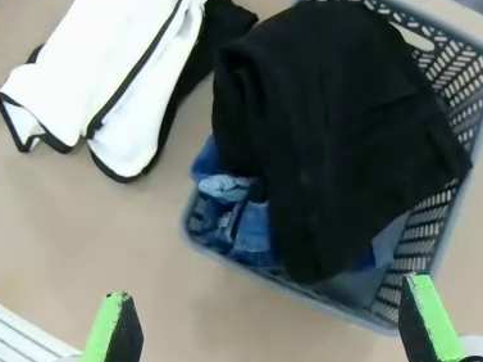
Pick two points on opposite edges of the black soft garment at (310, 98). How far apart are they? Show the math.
Real size ≈ 19.8 cm
Opposite edges: (264, 21), (386, 223)
Size in the image = √((386 - 264)² + (223 - 21)²) = 236 px
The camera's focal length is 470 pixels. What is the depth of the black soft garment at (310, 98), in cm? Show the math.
Distance = focal length × real size / size in the image = 470 × 19.8 / 236 = 39.4 cm
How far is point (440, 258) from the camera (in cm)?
39.6
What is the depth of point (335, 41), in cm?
38.4
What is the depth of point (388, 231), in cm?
51.6
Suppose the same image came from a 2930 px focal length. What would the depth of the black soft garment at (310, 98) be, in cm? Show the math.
Distance = focal length × real size / size in the image = 2930 × 19.8 / 236 = 245.8 cm
